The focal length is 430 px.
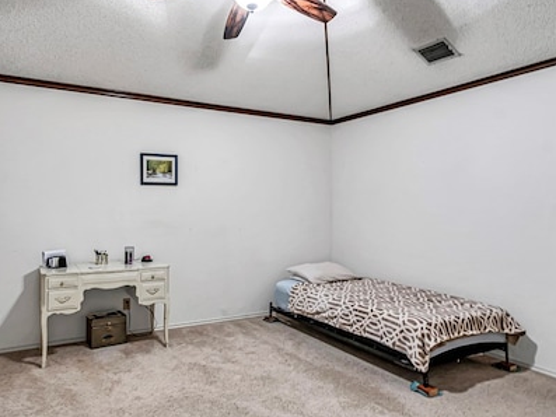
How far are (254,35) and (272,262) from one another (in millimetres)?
2624

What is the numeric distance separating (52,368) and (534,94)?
439 cm

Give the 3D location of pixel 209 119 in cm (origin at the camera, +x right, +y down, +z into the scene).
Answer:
(-77, -98, 469)

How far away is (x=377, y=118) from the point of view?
5.05 m

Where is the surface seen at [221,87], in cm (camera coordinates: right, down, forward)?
(-58, -122, 431)

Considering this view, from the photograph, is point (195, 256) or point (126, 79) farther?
point (195, 256)

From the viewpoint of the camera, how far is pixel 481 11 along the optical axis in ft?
10.4

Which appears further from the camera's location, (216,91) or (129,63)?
(216,91)

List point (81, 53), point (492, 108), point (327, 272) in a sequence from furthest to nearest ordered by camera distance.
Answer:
1. point (327, 272)
2. point (492, 108)
3. point (81, 53)

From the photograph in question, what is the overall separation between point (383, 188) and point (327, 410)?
2774mm

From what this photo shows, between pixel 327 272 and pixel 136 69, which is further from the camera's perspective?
pixel 327 272

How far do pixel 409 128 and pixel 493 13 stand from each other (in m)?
1.61

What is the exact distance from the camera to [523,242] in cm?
379

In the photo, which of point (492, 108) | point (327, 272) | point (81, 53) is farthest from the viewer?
point (327, 272)

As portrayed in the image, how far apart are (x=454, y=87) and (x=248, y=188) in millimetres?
2283

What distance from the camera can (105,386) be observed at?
297 centimetres

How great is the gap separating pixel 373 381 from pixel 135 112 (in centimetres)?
321

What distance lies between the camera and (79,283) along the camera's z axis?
3.39 metres

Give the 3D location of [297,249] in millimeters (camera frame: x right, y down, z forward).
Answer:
(216, 503, 5376)

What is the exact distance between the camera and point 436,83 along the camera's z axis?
4.22m

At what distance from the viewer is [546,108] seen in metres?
3.63

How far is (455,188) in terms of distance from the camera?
14.0ft

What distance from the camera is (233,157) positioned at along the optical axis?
4872mm
